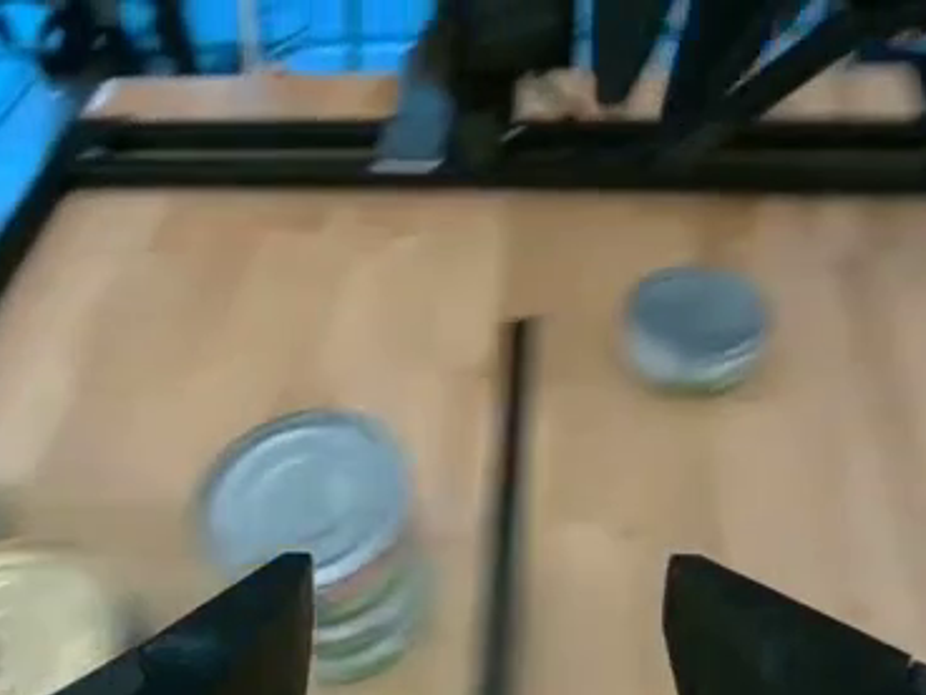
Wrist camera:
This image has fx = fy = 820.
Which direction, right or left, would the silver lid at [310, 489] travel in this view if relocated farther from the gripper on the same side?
Left

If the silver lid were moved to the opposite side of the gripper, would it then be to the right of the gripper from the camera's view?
Yes

